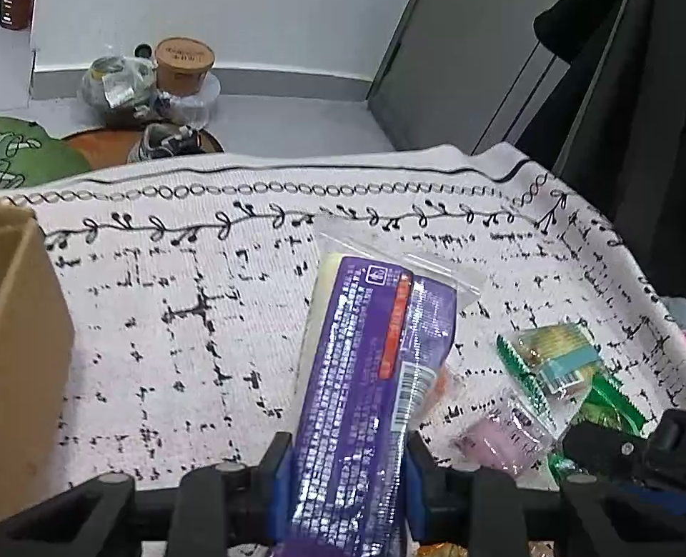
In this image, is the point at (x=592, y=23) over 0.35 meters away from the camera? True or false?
True

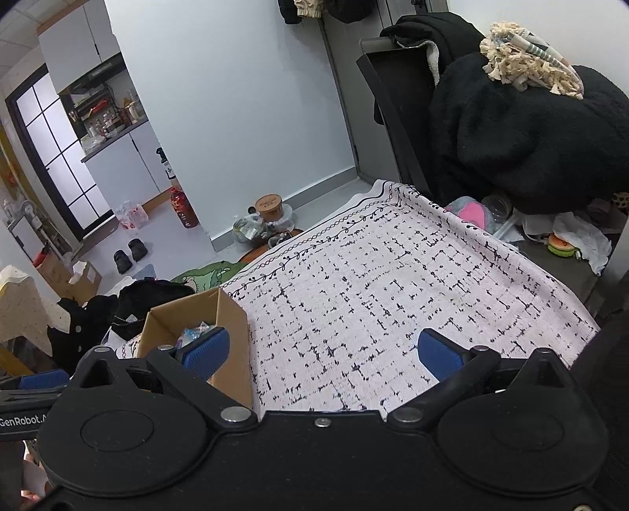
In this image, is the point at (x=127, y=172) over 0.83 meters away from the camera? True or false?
True

